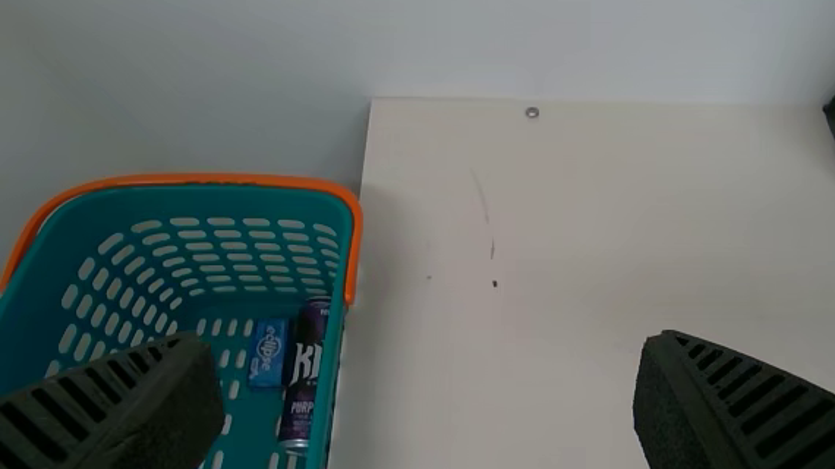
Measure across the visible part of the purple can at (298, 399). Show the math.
Real span ≈ 15.6 cm
Opposite edges: (290, 453), (313, 300)
Span in pixels = √((313 − 290)² + (453 − 300)²) = 155 px
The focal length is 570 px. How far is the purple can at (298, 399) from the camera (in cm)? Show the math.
Distance from the camera = focal length × real span ÷ span in pixels = 570 × 15.6 ÷ 155 = 57.4 cm
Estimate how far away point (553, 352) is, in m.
0.474
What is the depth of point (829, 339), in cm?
47.7
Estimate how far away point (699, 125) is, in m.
0.590
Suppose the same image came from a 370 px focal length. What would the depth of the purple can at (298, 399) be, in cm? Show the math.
Distance from the camera = focal length × real span ÷ span in pixels = 370 × 15.6 ÷ 155 = 37.2 cm
